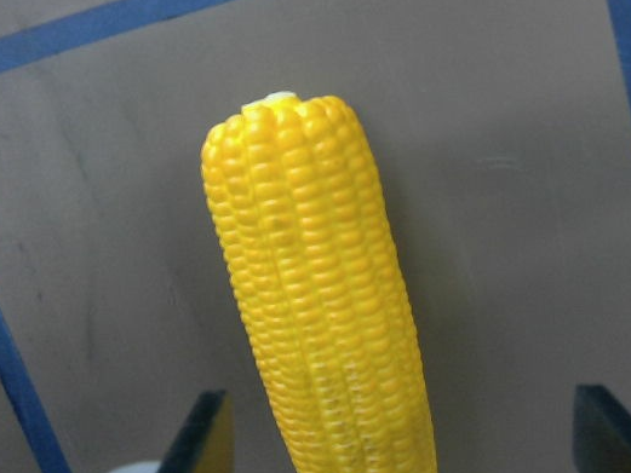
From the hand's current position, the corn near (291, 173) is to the left.
